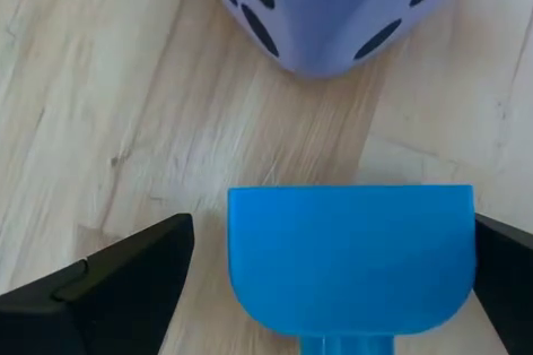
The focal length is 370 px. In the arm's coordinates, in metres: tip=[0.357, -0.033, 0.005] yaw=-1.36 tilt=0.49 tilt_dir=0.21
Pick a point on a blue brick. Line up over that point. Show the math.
Blue brick: pixel (348, 256)
Spot straight below the gripper: (330, 230)
Gap right in the picture ≈ 0.003 m
Gap up in the picture ≈ -0.006 m
Picture right, in the arm's axes = (cos(yaw), sin(yaw)) = (cos(-1.36), sin(-1.36)) = (0.209, -0.978)
Picture up, in the arm's axes = (-sin(yaw), cos(yaw)) = (0.978, 0.209)
Move = gap right * picture right + gap up * picture up = 0.003 * (0.209, -0.978) + (-0.006) * (0.978, 0.209) = (-0.005, -0.004) m
Goal = tip + move = (0.357, -0.033) + (-0.005, -0.004) = (0.352, -0.037) m
Length of the move = sqrt((-0.005)^2 + (-0.004)^2) = 0.006 m
Lined up before moving (within 0.02 m)? 0.006 < 0.02, so yes
